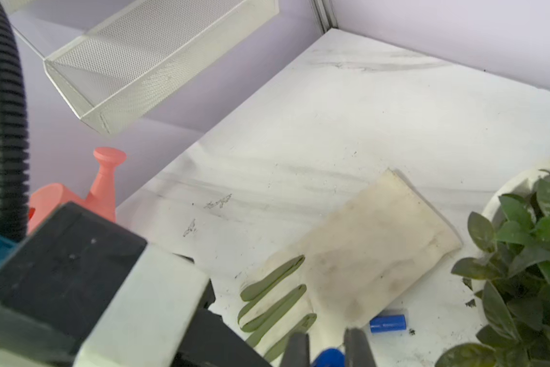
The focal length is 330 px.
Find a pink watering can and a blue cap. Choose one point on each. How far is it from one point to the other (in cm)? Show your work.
Pink watering can: pixel (114, 155), depth: about 47.8 cm
Blue cap: pixel (388, 323), depth: about 31.3 cm
Difference in the image plane: about 40.1 cm
Depth difference = 47.8 - 31.3 = 16.5 cm
Straight-line distance = sqrt(difference in the image plane^2 + depth difference^2) = sqrt(40.1^2 + 16.5^2) = 43.4 cm
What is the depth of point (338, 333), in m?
0.317
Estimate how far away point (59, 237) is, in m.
0.081
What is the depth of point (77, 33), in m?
0.481
